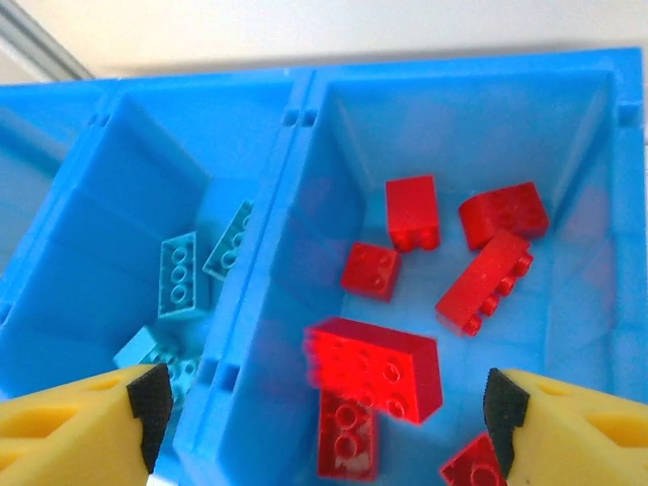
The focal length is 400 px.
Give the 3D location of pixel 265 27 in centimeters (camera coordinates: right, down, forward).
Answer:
(-4.5, -17.4, 31.9)

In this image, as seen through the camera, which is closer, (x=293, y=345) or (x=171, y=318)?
(x=293, y=345)

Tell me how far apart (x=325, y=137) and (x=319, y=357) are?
4.60 inches

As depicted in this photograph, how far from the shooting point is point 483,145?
0.23 m

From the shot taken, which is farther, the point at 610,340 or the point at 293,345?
the point at 293,345

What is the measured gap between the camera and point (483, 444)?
20.3cm

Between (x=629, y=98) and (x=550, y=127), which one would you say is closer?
(x=629, y=98)

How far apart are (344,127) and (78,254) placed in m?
0.19

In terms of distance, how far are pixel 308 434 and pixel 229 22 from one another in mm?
319

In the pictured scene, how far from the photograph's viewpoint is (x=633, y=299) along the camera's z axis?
13.5 cm

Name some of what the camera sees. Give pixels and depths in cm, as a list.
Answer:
- tray (71, 193): 24.7 cm

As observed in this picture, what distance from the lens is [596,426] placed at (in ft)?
0.23

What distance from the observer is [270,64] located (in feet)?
1.18

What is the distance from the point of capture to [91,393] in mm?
74

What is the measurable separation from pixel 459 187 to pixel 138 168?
0.754 ft

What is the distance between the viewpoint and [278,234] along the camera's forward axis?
18.7 cm

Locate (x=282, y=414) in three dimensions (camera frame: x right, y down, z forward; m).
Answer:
(-0.020, 0.089, 0.205)

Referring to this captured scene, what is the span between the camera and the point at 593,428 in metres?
0.06
